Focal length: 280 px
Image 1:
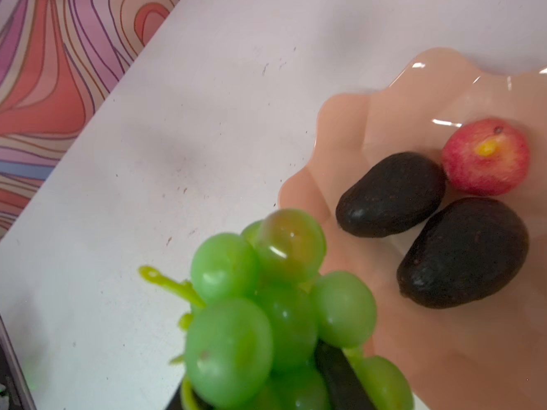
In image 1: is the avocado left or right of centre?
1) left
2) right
2) right
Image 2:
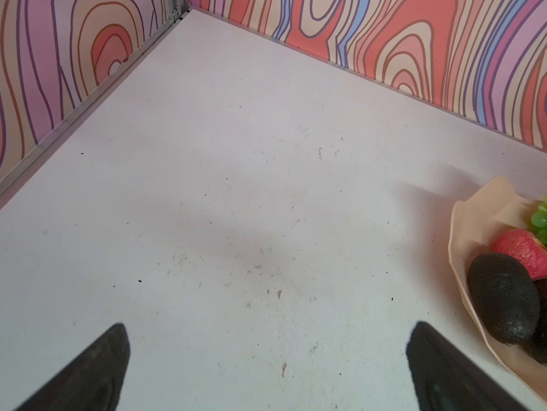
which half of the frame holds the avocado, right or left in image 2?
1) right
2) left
1) right
